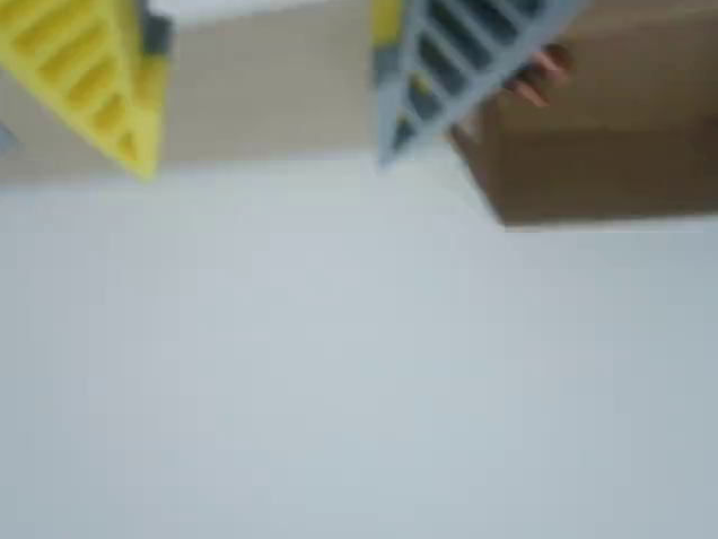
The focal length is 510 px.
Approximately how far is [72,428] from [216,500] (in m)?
0.151

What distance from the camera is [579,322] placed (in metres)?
0.426

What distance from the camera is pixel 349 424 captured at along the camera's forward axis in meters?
0.454

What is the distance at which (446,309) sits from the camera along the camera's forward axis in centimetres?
43.7

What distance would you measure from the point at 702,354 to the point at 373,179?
0.978 feet

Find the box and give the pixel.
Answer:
(609, 146)

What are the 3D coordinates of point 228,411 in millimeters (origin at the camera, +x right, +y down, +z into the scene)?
(-118, 128, 464)

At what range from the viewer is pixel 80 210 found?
1.544 feet

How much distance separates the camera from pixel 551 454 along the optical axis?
1.416ft

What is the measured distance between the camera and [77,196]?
47.0 cm

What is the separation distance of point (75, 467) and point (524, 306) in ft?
1.418

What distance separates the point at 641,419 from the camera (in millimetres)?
422

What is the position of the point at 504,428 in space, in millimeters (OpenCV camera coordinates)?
(122, 134, 437)

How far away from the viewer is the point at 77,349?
18.80 inches

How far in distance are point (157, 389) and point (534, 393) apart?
33.3cm
